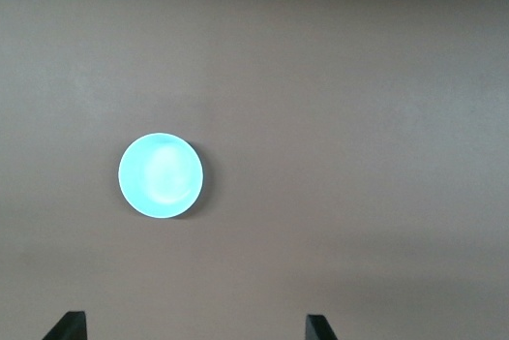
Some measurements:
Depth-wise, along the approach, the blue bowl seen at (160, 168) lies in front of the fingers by 40.9 cm.
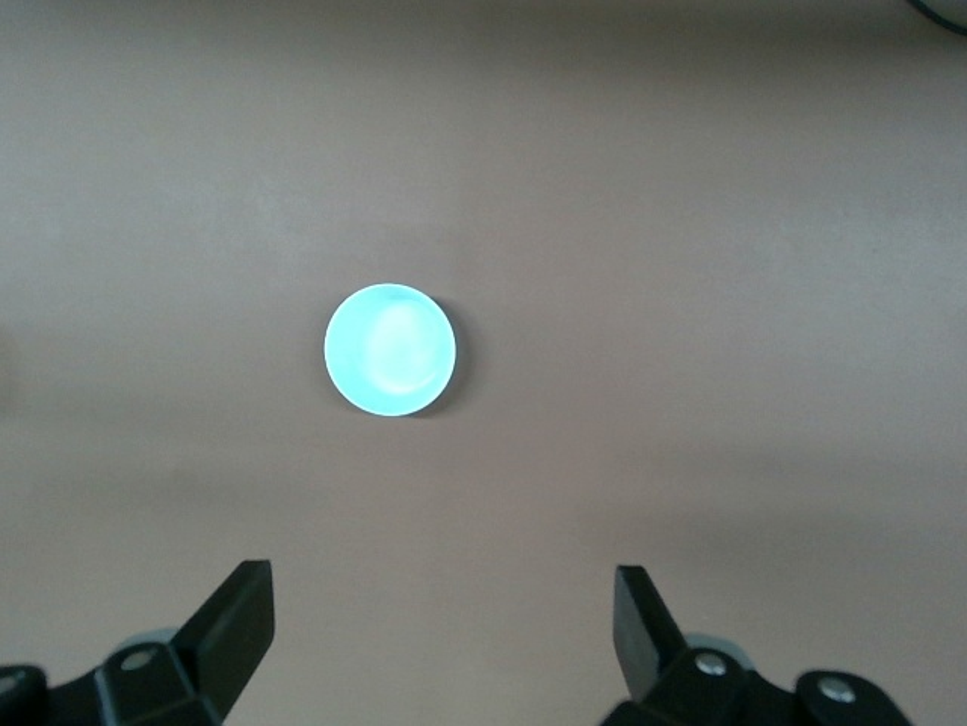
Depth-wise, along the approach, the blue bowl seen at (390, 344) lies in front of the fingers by 41.1 cm.
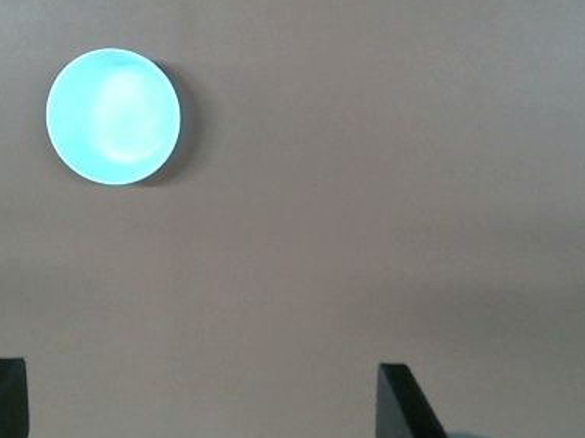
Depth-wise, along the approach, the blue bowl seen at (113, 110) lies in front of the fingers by 41.3 cm.
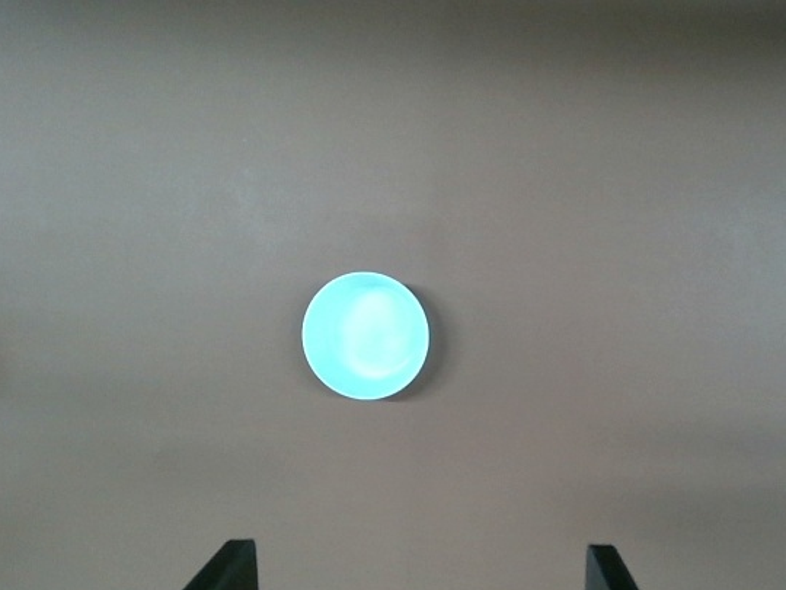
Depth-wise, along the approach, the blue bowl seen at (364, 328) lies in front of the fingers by 40.9 cm.
